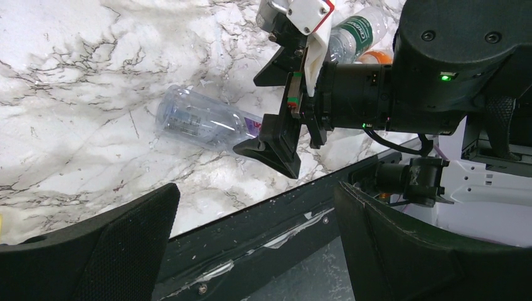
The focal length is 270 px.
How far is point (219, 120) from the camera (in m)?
0.352
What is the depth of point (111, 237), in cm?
8.5
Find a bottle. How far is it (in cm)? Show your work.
Location: (196, 119)
Endpoints: (199, 145), (215, 101)
Span in pixels = sqrt((215 - 199)^2 + (145 - 101)^2) = 47 px
Actual span: about 6.1 cm
Depth = focal length * actual span / span in pixels = 270 * 6.1 / 47 = 35.0 cm
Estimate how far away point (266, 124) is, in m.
0.205
